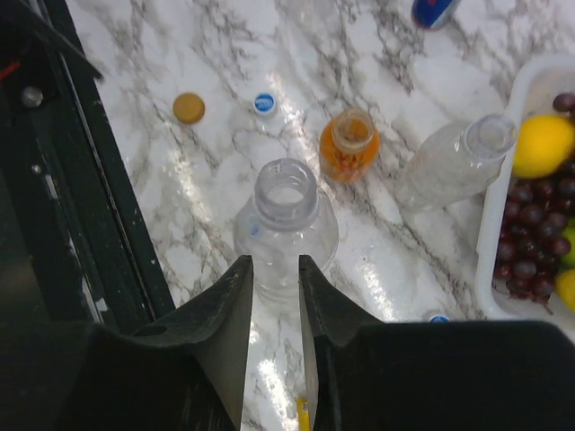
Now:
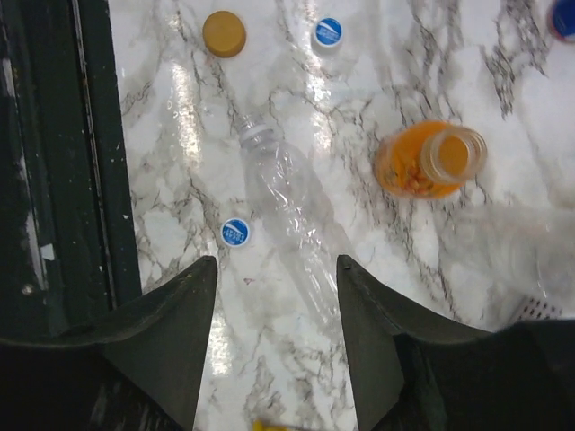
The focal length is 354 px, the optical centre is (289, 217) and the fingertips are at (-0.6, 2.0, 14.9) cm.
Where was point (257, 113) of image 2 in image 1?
[227, 153]
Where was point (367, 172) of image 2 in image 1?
[319, 169]
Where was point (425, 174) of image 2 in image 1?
[344, 152]
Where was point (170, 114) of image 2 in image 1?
[166, 175]
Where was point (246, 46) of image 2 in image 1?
[206, 110]
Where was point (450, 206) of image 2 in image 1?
[394, 171]
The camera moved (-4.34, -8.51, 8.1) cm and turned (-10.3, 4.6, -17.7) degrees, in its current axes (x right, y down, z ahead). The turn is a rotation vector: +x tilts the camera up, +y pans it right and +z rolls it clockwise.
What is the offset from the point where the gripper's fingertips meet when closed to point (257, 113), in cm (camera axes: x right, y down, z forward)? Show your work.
In image 1: (227, 153)
Lens distortion: small
With the camera's turn undone = (227, 153) rotated by (10.3, -4.6, 17.7) degrees = (228, 62)
Shift in y = 62 - 113 = -51 px
Pixels from centre = 62 - 217 = -155 px
Depth = (focal length × move down - pixels from centre × move ahead) / shift = (354 × (-8.51) - (-155) × 8.1) / (-51) = (-3012.54 - (-1255.5)) / (-51) = -1757.04 / (-51) = 34.5 cm
Right of the camera = (x - centre x) × depth / focal length = (257 - 289) × 34.5 / 354 = -3.1 cm
Down from the camera = (y - centre y) × depth / focal length = (113 - 217) × 34.5 / 354 = -10.1 cm
From the fingertips = (right, down, depth) - fingertips = (-3.1, -10.1, 34.5) - (-0.6, 2.0, 14.9) = (-2.5, -12.1, 19.6) cm
If I closed now, would that point be between the fingertips? no
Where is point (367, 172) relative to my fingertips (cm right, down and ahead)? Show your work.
In image 1: (319, 169)
Lens distortion: small
With the camera's turn undone = (319, 169) rotated by (10.3, -4.6, 17.7) degrees = (315, 111)
Shift in y = 111 - 172 = -61 px
Pixels from centre = 111 - 217 = -106 px
Depth = (focal length × move down - pixels from centre × move ahead) / shift = (354 × (-8.51) - (-106) × 8.1) / (-61) = (-3012.54 - (-858.6)) / (-61) = -2153.94 / (-61) = 35.3 cm
Right of the camera = (x - centre x) × depth / focal length = (367 - 289) × 35.3 / 354 = 7.8 cm
Down from the camera = (y - centre y) × depth / focal length = (172 - 217) × 35.3 / 354 = -4.5 cm
From the fingertips = (right, down, depth) - fingertips = (7.8, -4.5, 35.3) - (-0.6, 2.0, 14.9) = (8.4, -6.5, 20.4) cm
If I closed now, would that point be between the fingertips? no
